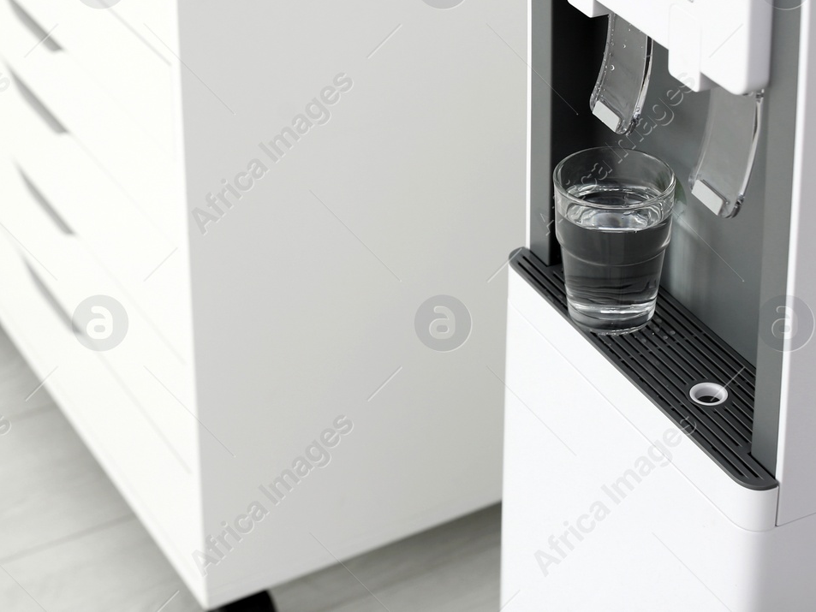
Q1. Can you estimate how wide the glass of water at pixel (612, 234) actually is? Tell me briefly.
A1. Looks like 0.062 meters.

Q2. How wide must the gripper open to fit around the cold water lever at pixel (728, 151)? Tell me briefly.
A2. Best guess: 0.029 meters.

Q3. How do the drawer at pixel (45, 189) and the glass of water at pixel (612, 234) compare, which is closer to the camera? Tell me briefly.
A3. The glass of water is nearer.

